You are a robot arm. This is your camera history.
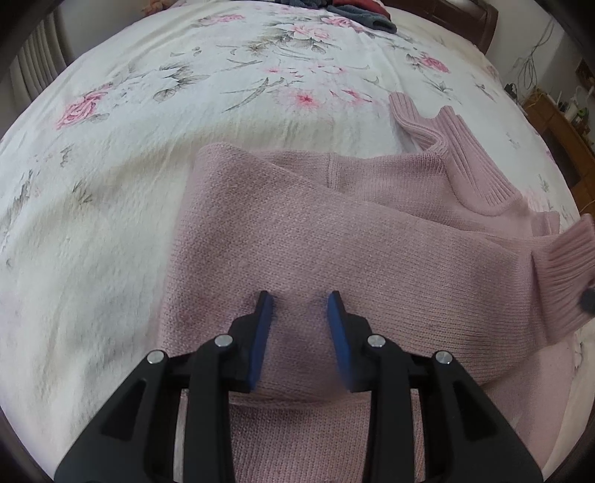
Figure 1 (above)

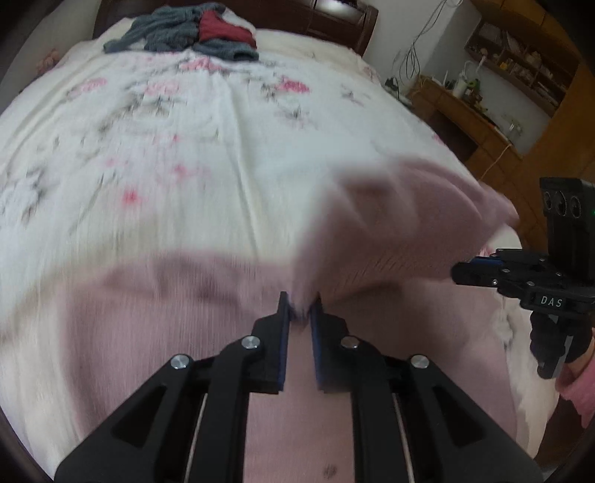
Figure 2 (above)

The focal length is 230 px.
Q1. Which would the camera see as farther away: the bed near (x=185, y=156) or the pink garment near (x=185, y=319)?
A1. The bed

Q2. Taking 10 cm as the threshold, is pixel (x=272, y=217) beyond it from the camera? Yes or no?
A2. Yes

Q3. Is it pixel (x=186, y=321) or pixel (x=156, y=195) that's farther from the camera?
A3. Pixel (x=156, y=195)

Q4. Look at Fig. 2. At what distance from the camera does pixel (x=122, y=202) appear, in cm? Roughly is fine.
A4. 17 cm

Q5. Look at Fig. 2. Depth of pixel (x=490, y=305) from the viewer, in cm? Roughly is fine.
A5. 24 cm

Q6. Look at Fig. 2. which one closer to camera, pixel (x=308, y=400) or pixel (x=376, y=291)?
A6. Pixel (x=308, y=400)

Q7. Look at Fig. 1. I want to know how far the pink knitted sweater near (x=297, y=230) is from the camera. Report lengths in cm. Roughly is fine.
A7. 13 cm

